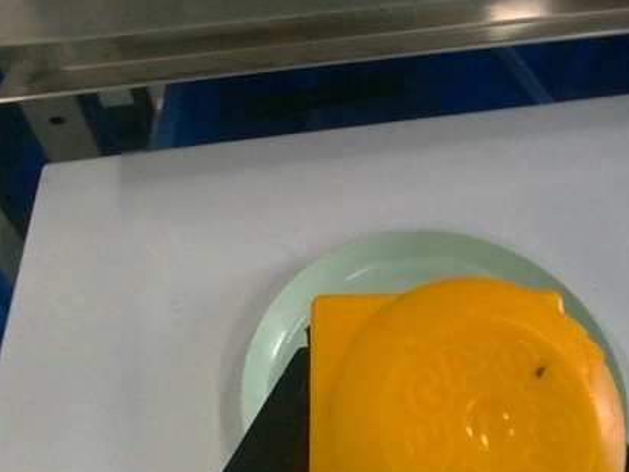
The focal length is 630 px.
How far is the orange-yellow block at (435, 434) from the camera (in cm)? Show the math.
True span ≈ 3.3 cm
Edges: (311, 434), (625, 434)
Span in pixels = 625 − 311 = 314 px
Distance from the camera = focal length × true span / span in pixels = 630 × 3.3 / 314 = 6.6 cm
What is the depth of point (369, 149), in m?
0.440
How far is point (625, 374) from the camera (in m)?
0.327
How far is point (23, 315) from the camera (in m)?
0.350
